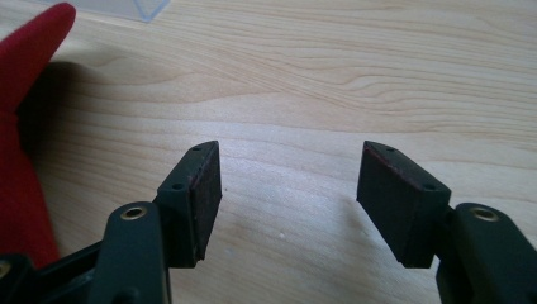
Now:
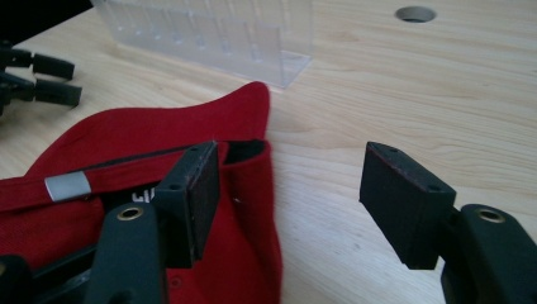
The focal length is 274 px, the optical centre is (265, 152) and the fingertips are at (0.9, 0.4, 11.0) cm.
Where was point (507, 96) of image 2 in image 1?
[440, 3]
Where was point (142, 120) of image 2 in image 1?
out of view
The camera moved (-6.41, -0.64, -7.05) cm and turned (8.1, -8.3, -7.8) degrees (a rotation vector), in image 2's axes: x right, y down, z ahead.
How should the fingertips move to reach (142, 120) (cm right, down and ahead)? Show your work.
In image 1: out of view, so can't triangulate
Estimated depth ~ 25.6 cm
Right of the camera = (x - centre x) * depth / focal length = (142 - 265) * 25.6 / 274 = -11.5 cm
Down from the camera = (y - centre y) * depth / focal length = (120 - 152) * 25.6 / 274 = -3.0 cm
Offset = (right, down, depth) - fingertips = (-11.5, -3.0, 25.6) - (0.9, 0.4, 11.0) = (-12.4, -3.4, 14.6) cm
Between the fingers? no
